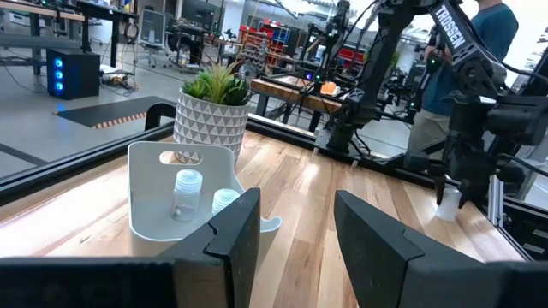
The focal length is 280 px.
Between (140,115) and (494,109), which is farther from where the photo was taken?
(140,115)

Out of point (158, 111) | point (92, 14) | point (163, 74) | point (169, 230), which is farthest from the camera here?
point (163, 74)

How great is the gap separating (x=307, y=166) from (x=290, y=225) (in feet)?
0.804

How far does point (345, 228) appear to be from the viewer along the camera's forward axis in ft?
0.298

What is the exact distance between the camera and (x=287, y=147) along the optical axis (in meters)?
0.738

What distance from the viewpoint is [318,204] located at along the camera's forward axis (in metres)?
0.511

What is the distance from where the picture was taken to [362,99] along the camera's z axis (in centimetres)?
68.3

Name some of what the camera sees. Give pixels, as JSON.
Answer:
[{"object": "person", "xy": [488, 25]}]

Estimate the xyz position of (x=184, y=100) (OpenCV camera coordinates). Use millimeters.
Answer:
(-159, -97, 482)

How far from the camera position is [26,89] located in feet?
8.972

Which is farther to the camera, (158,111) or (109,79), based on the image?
(109,79)

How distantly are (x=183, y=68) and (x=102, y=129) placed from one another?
2.494 meters

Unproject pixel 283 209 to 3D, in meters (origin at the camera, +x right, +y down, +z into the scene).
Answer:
(0.013, 0.089, 0.466)

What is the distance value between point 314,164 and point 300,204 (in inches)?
7.84

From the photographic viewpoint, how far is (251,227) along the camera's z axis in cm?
8.6

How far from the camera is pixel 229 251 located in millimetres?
63

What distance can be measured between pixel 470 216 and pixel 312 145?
0.402 m

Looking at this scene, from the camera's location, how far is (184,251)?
0.203 feet
